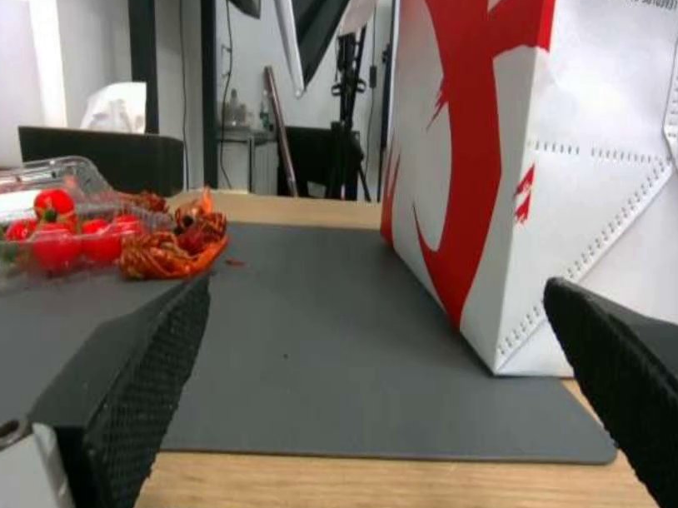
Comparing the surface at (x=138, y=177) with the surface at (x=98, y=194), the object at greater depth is the surface at (x=138, y=177).
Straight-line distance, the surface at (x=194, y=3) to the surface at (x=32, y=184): 37.4in.
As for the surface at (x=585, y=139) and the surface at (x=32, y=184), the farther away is the surface at (x=32, y=184).
